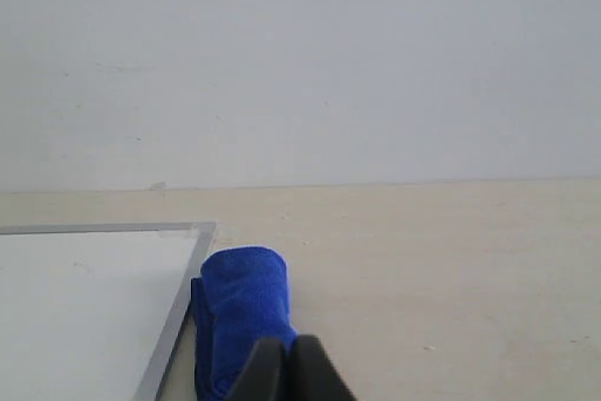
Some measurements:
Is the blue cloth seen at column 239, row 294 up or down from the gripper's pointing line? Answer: Down
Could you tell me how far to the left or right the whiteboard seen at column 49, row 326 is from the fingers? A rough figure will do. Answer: Left: 18 cm
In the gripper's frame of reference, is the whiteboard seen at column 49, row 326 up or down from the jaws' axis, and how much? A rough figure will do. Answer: Down: 16 cm
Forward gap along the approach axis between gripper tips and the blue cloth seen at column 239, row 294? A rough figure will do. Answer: 25 cm
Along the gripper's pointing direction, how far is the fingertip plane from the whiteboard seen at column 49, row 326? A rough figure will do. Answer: 30 cm
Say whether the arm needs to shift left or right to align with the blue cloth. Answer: Left
